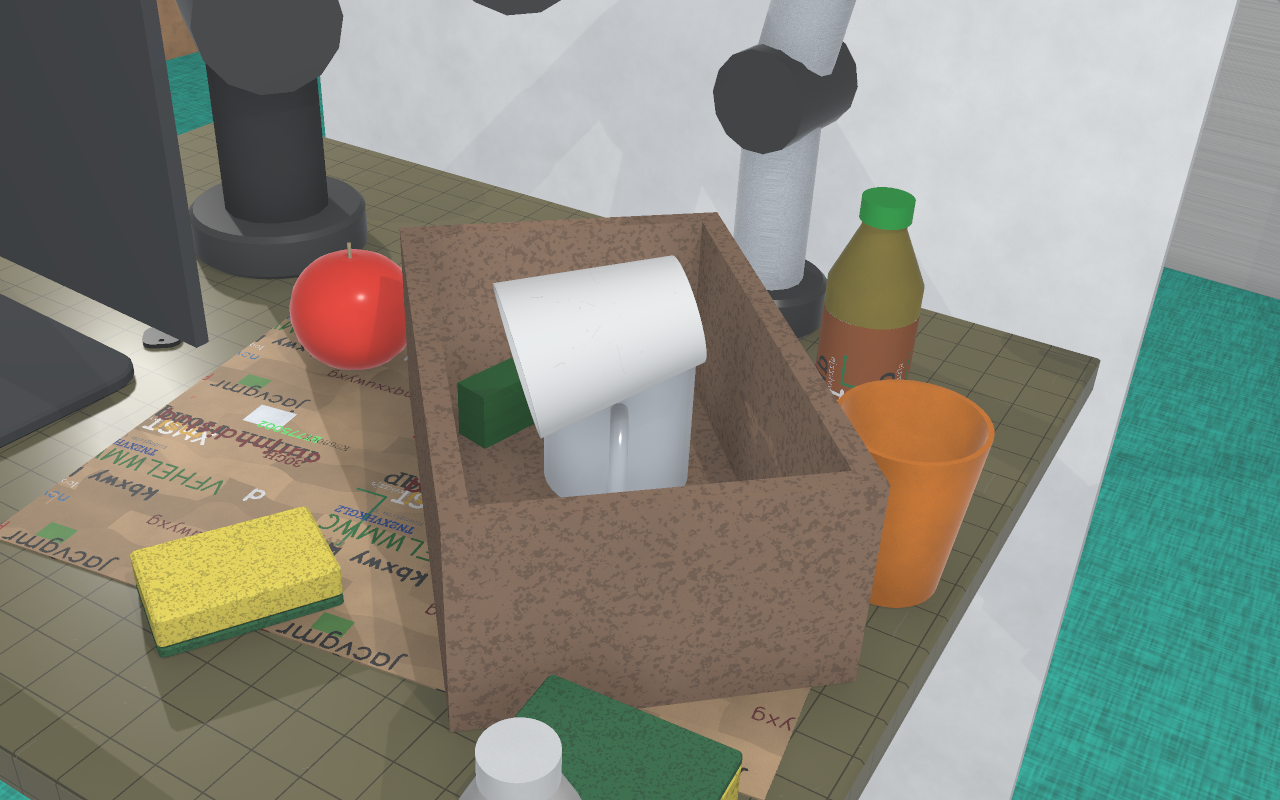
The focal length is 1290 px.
Prompt: please estimate depth for the bottle at (872, 297)
A rough figure will do.
Response: I'd estimate 73cm.

Prompt: Estimate the camera's range to the block at (492, 405). A rough figure will do.
Response: The depth is 78cm.

Prompt: If I drew a straight line from the sponge at (235, 580) to the cup at (919, 486), how long would it be? A rough figure will do.
Response: Straight line: 34cm.

